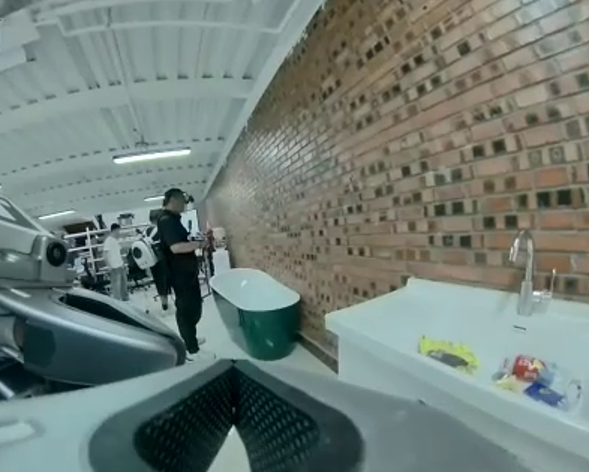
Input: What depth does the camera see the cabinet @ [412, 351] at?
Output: 19.7 in
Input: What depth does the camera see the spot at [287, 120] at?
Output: 70.7 in
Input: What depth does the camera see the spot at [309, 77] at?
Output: 56.5 in
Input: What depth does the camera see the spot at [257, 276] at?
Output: 99.9 in
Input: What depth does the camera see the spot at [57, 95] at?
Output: 51.4 in
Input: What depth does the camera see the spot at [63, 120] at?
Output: 66.2 in
